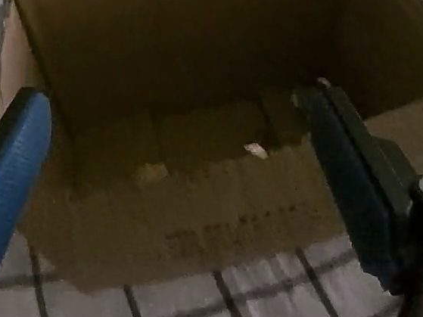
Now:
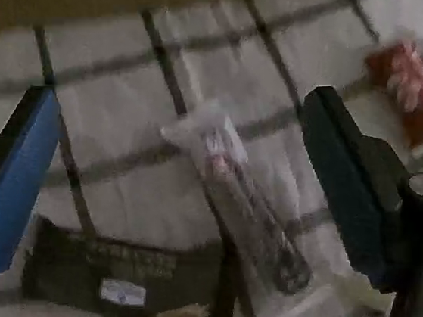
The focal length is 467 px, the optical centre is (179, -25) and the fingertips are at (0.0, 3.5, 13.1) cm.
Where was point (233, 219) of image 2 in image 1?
out of view
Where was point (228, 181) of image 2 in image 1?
out of view
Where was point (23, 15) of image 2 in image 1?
[113, 278]
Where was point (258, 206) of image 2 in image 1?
out of view
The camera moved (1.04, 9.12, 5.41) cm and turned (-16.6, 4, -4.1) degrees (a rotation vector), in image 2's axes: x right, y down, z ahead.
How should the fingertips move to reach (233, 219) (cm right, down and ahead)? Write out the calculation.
Match in image 1: out of view, so can't triangulate
Estimated depth: about 17.9 cm
Right of the camera: about 2.3 cm
Down from the camera: about 10.4 cm
From the fingertips = (right, down, depth) - fingertips = (2.3, 10.4, 17.9) - (0.0, 3.5, 13.1) = (2.3, 6.9, 4.8) cm
If I closed now, would that point be between the fingertips? no
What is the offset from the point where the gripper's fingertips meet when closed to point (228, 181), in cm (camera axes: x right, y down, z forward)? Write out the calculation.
Match in image 1: out of view, so can't triangulate
Estimated depth: about 18.3 cm
Right of the camera: about 2.1 cm
Down from the camera: about 8.8 cm
From the fingertips = (right, down, depth) - fingertips = (2.1, 8.8, 18.3) - (0.0, 3.5, 13.1) = (2.1, 5.3, 5.2) cm
If I closed now, would that point be between the fingertips? no
